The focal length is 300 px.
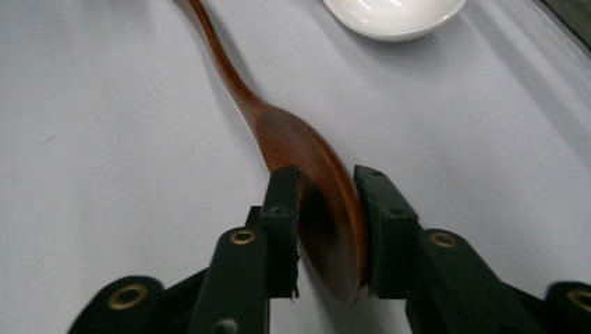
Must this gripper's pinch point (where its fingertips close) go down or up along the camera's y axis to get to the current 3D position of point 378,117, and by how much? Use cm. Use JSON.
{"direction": "up", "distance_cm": 2.7}

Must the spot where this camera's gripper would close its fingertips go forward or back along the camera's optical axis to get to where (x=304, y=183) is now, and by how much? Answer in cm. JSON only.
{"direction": "back", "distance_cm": 2.2}

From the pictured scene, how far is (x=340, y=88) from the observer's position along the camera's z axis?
13.1cm

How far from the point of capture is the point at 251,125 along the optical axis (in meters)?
0.125

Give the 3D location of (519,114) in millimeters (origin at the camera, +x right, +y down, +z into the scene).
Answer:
(88, -20, 118)

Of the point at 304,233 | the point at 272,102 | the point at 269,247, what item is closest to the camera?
the point at 269,247

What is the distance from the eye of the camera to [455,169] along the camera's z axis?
0.370 ft

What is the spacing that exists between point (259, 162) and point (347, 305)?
0.207 feet

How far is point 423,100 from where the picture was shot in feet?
0.407

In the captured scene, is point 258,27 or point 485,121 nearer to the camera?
point 485,121

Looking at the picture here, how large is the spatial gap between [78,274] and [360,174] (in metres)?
0.111

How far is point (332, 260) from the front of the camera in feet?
0.271

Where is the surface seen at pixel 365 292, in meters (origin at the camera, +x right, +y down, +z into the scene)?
(0.023, 0.042, 0.099)

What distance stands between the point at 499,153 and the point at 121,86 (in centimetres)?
16.6

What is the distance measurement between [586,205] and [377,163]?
0.071 metres

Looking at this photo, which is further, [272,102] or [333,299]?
[272,102]

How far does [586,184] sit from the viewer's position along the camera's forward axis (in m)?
0.106

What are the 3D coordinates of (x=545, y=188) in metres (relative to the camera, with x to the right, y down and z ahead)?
(0.089, 0.008, 0.107)

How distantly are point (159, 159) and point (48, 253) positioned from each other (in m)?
0.055

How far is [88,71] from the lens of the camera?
150mm

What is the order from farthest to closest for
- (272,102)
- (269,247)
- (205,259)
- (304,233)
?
1. (272,102)
2. (205,259)
3. (304,233)
4. (269,247)

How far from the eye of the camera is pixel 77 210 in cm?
12.4

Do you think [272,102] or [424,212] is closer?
[424,212]

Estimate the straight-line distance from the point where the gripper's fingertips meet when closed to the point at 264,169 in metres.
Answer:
0.023

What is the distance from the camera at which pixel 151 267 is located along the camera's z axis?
4.39 inches

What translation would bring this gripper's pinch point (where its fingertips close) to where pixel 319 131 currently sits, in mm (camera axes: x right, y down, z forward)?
(1, -21, 12)

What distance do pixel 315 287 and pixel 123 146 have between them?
0.330 ft
